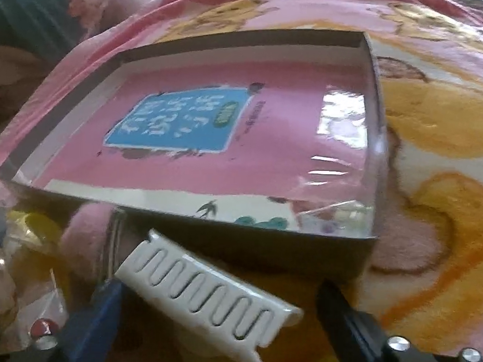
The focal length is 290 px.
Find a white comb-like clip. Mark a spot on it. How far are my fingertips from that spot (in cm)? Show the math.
Where the fingertips would meet: at (224, 289), depth ≈ 12.9 cm
White comb-like clip: at (231, 313), depth ≈ 9.6 cm
Ahead = object depth - fingertip depth = 9.6 - 12.9 = -3.3 cm
Right of the fingertips ≈ 0.2 cm
Down from the fingertips ≈ -0.1 cm
Straight-line distance = √(ahead² + right² + down²) = √((-3.3)² + 0.2² + (-0.1)²) = 3.3 cm
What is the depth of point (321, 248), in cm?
10.4
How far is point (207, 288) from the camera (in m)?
0.103
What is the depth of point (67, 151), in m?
0.259
